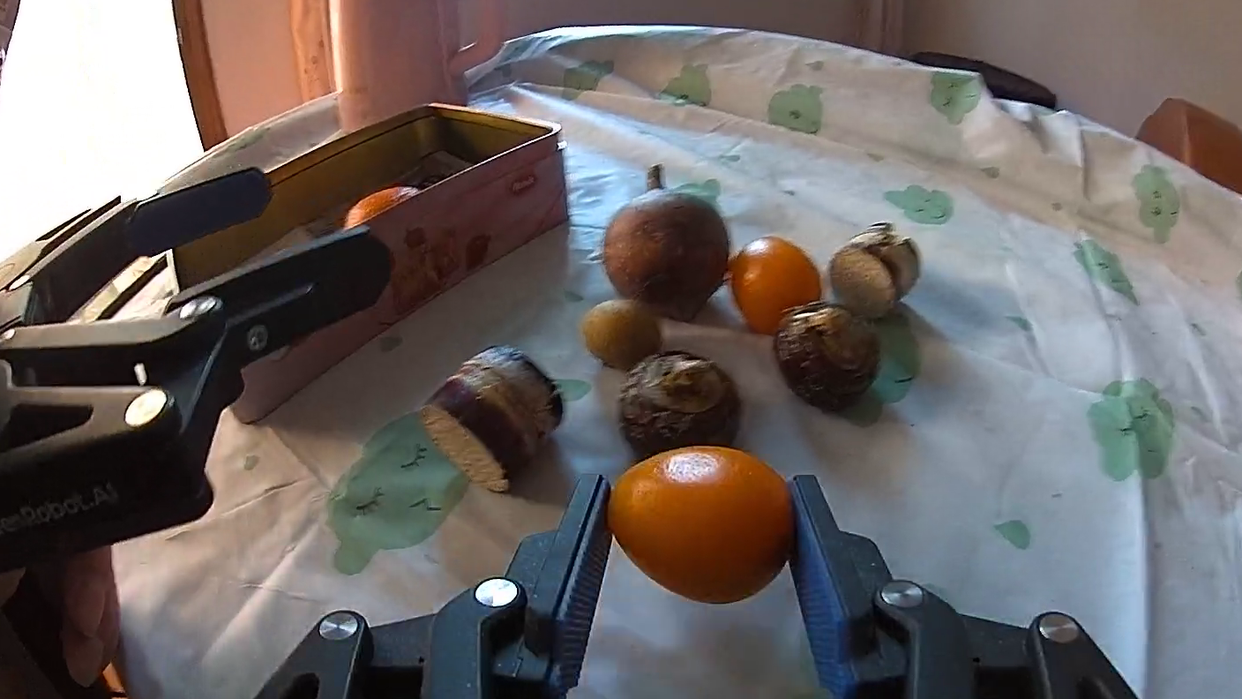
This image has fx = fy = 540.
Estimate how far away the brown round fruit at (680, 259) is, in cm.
19.9
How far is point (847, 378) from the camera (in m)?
0.165
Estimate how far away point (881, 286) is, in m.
0.197
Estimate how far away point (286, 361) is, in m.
0.165
